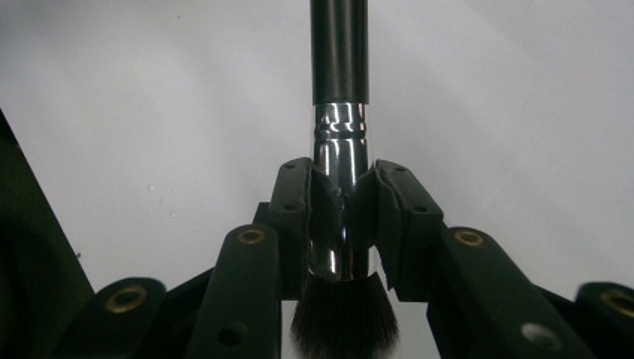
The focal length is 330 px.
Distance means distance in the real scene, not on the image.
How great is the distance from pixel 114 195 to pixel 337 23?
172 millimetres

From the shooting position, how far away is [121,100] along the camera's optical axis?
207 mm

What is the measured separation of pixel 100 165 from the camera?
0.642 ft

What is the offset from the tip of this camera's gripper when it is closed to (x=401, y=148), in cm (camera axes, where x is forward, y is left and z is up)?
(7.3, -4.0, 2.4)

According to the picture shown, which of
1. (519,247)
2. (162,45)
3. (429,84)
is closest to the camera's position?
(519,247)

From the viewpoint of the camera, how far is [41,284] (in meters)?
0.188

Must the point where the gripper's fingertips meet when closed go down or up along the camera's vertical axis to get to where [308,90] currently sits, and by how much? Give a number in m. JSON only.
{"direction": "up", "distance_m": 0.061}

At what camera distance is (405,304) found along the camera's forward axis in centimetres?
16.2

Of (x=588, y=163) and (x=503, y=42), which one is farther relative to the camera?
(x=503, y=42)

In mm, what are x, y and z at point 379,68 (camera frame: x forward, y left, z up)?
(201, -39, 69)

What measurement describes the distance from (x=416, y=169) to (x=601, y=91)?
11.9 centimetres

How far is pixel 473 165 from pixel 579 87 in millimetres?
82

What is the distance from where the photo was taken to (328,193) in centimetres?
8.2

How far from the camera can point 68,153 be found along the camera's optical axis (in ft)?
0.654

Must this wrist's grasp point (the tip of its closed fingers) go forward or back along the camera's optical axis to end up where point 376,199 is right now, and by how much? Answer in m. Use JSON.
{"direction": "back", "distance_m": 0.027}

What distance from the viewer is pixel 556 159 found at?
17.8 centimetres

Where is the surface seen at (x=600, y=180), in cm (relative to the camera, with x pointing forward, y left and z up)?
(17.3, -15.3, -0.1)

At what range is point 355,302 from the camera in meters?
0.089

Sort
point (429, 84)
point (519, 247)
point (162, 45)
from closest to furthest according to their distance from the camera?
point (519, 247) < point (429, 84) < point (162, 45)

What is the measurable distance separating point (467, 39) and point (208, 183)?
18.2 centimetres

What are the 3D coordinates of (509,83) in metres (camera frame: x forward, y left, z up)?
(0.193, -0.115, 0.057)

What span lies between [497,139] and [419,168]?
0.048 m

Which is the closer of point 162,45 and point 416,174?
point 416,174

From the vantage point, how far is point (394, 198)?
7.4 cm

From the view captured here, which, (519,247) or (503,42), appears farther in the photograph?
(503,42)

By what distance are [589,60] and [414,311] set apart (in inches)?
7.15

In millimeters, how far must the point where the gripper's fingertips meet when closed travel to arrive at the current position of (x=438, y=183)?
89
